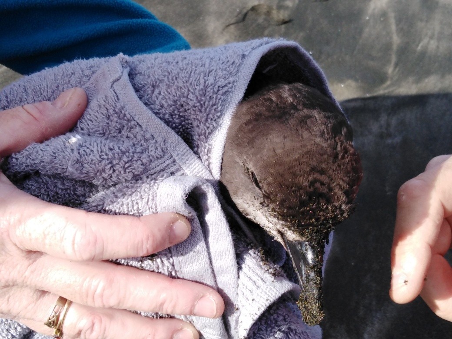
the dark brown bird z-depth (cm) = 22
